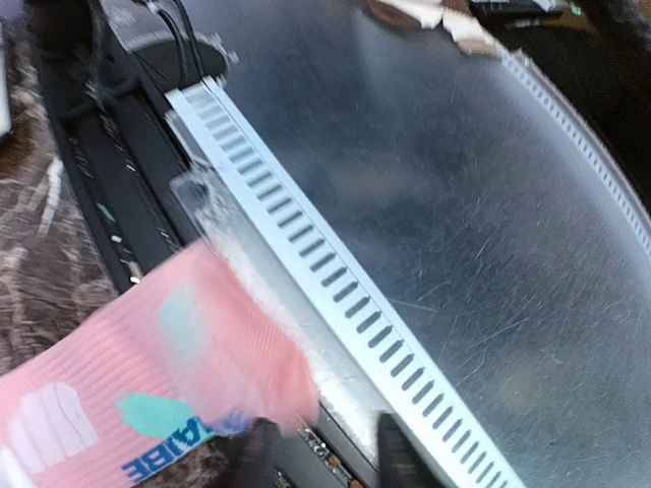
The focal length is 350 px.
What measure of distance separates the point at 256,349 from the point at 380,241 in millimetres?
100

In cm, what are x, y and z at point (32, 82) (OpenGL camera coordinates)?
(-24.4, 13.9, -20.6)

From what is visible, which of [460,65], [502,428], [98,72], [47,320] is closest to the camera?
[47,320]

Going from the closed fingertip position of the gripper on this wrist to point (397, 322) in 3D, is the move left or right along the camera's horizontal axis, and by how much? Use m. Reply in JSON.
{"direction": "right", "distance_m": 0.045}

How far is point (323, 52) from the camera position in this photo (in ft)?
0.89

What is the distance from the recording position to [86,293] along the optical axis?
0.17 meters

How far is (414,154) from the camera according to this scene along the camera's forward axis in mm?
248

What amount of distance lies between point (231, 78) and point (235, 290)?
16.3 centimetres

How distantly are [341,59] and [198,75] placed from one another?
4.78 inches

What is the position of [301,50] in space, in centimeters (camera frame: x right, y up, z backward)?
(-1.3, 16.7, -26.8)

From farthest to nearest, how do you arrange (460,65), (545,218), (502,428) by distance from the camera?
(460,65) > (545,218) > (502,428)

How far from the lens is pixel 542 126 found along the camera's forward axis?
0.31m

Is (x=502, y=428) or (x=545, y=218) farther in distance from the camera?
(x=545, y=218)

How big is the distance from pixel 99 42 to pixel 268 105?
16.3 centimetres

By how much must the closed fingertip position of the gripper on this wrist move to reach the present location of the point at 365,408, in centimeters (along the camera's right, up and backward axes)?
(2.4, -3.5, -8.4)

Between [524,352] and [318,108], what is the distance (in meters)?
0.23

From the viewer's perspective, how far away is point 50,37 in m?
0.18

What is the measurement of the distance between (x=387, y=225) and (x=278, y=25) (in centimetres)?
21.3

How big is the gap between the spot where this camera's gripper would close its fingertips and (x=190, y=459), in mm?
40

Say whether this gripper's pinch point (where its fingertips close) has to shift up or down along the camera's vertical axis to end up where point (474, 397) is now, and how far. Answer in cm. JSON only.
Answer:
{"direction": "down", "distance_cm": 4.1}

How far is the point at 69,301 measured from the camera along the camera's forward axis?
0.16 metres

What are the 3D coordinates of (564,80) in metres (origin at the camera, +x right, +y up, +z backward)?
(0.356, 0.238, -0.377)

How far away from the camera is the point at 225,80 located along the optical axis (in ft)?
0.78

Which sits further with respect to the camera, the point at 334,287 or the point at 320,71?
the point at 320,71

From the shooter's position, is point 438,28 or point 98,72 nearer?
point 98,72

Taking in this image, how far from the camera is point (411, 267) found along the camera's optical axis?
0.21 meters

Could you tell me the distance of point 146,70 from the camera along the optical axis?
0.23 meters
